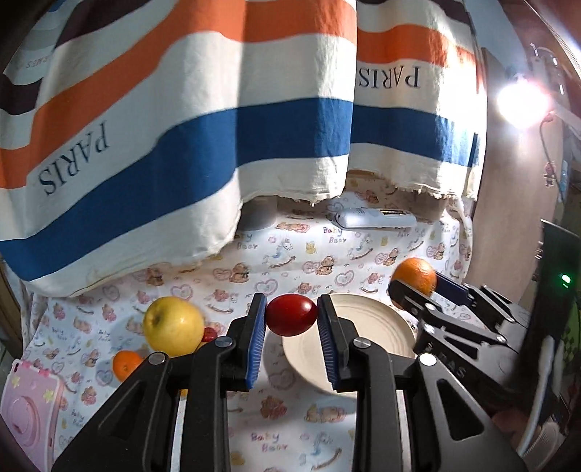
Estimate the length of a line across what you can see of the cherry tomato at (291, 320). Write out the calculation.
True size ~ 2.2 cm
Opposite edges: (291, 293), (291, 336)
Size in the image = 336 - 293 = 43 px
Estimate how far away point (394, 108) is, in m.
0.25
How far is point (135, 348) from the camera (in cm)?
25.3
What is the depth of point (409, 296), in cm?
15.3
